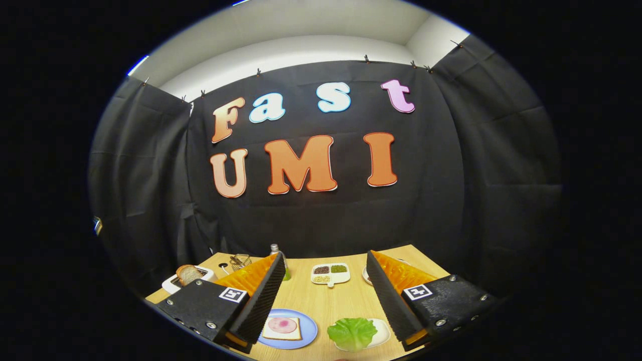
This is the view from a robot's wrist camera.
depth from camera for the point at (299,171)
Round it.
81 centimeters
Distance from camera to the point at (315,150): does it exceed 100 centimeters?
no
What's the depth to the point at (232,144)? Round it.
85 centimeters
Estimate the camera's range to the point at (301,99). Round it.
78 centimeters
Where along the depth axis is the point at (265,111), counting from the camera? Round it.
81 centimeters
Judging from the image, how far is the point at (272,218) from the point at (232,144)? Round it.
56 centimeters
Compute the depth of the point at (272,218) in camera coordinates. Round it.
85 centimeters
